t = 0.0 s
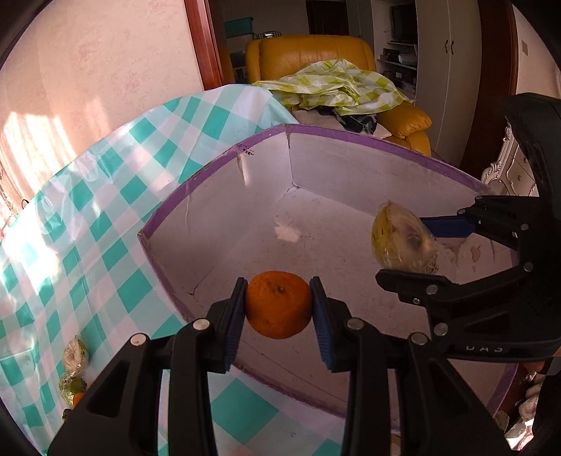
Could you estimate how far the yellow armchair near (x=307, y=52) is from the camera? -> 0.92 m.
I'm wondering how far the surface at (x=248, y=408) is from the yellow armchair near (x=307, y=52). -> 1.44 m.
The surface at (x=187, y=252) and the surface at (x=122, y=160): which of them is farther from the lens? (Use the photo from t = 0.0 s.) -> The surface at (x=122, y=160).
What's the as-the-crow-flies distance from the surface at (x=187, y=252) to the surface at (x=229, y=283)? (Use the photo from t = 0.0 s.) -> 0.07 m.
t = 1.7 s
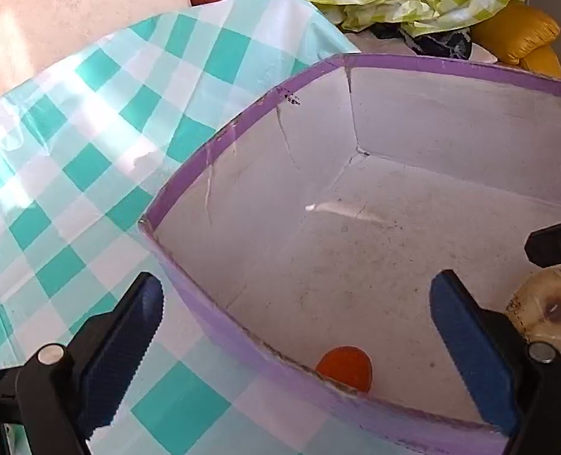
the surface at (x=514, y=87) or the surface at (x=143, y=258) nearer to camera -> The surface at (x=514, y=87).
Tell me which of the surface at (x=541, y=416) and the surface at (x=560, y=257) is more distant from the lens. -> The surface at (x=560, y=257).
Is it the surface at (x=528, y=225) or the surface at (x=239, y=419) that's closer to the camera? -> The surface at (x=239, y=419).
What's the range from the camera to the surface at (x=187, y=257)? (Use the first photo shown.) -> 0.23 m.
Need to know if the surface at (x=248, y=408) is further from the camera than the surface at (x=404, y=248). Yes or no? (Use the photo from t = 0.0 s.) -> Yes.
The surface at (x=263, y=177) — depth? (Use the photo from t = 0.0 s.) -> 0.30 m.
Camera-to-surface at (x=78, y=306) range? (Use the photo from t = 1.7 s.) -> 0.32 m.
